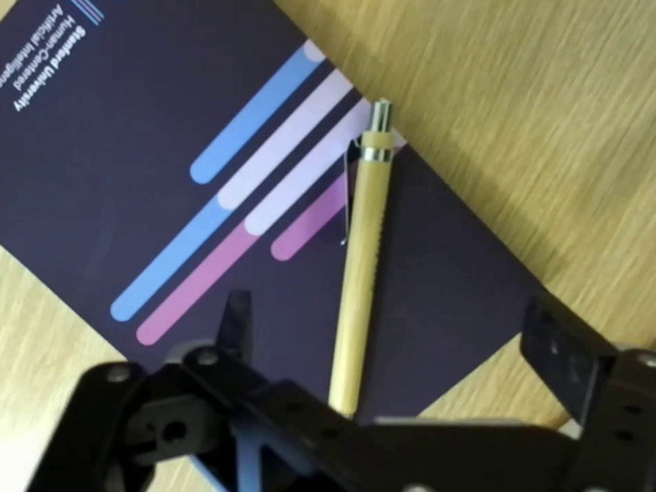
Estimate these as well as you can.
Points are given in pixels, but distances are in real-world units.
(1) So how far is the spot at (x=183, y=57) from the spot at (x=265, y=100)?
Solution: 3.2 cm.
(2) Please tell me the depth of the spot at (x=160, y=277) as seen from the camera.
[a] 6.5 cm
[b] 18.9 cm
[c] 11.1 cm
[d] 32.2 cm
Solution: b
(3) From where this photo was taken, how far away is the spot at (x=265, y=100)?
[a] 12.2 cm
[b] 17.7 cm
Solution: b
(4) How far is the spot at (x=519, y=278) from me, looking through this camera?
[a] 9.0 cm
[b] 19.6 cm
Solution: b
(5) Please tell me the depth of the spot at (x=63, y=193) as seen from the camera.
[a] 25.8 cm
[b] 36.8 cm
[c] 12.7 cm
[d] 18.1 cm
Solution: d
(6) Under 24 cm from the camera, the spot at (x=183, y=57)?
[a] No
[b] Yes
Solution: b
